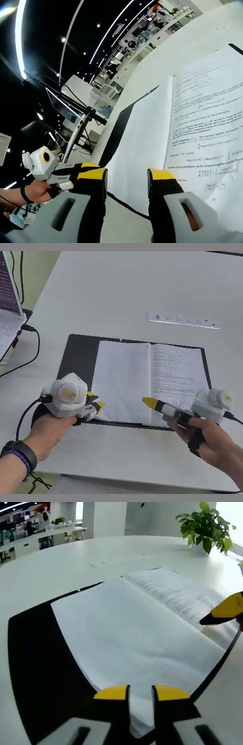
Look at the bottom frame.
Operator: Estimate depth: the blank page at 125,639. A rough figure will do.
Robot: about 21 cm
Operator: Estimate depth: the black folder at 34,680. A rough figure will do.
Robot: about 16 cm
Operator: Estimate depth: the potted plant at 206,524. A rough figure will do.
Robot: about 60 cm
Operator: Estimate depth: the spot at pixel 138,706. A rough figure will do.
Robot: about 14 cm
